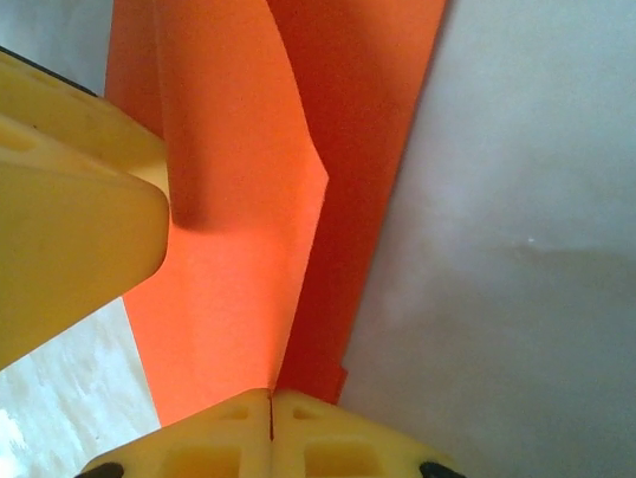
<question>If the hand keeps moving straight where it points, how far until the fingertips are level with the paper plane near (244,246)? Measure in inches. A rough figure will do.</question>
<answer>1 in</answer>
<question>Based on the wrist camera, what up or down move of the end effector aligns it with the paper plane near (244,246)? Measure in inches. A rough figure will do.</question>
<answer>1 in up</answer>
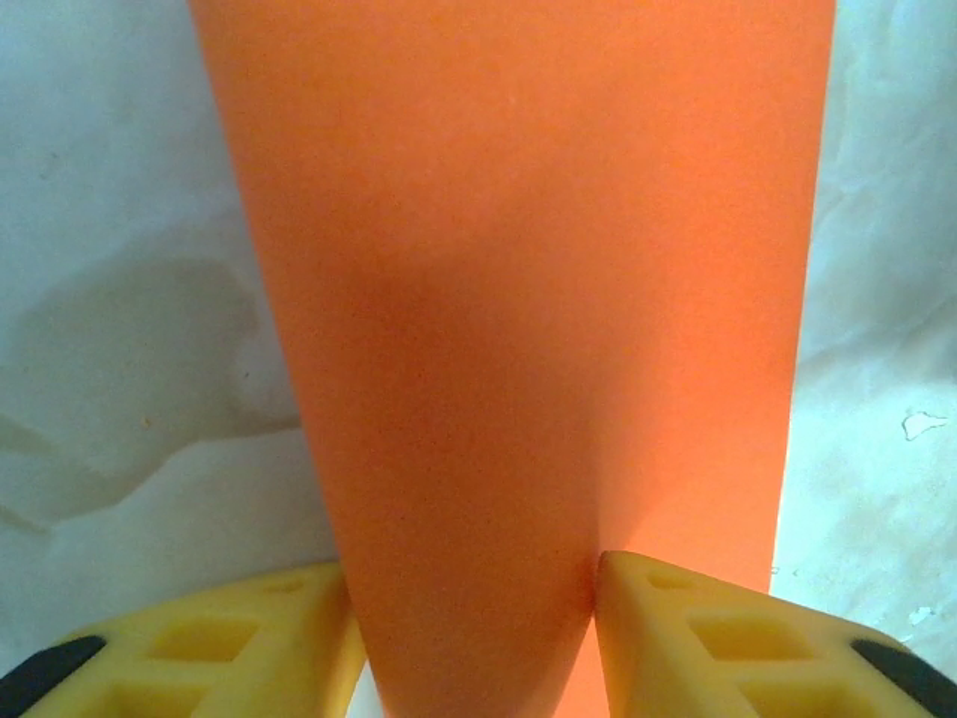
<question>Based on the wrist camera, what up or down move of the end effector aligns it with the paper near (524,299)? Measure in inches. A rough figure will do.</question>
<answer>2 in up</answer>
